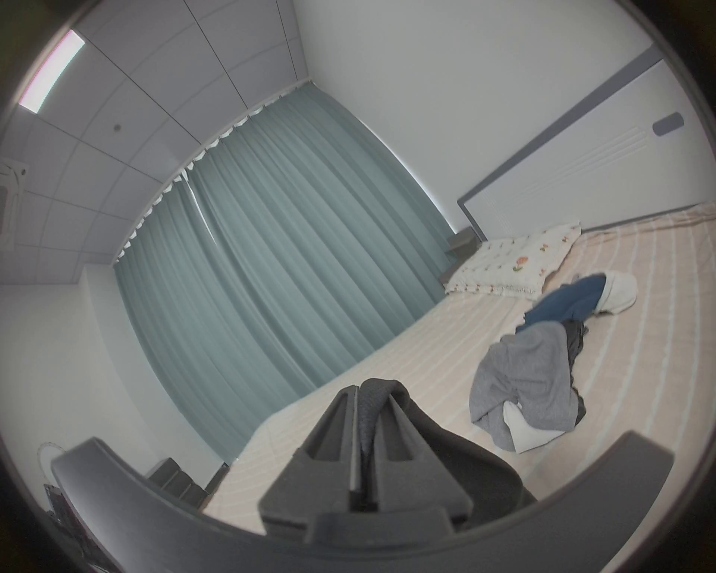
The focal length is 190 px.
Relative to the camera, the spot at pixel column 252, row 268 sits at a depth of 4.8 ft.
The camera sees the spot at pixel column 314, row 213 at a depth of 4.8 ft.
The z-distance from the camera to the spot at pixel column 421, row 245 is 4.9 ft.
The camera is separated from the spot at pixel column 347, row 225 by 4.8 ft.
In camera coordinates, the spot at pixel column 200, row 195 has a depth of 4.7 ft.
From where the picture was taken, the spot at pixel column 213, row 220 is about 4.7 ft away.
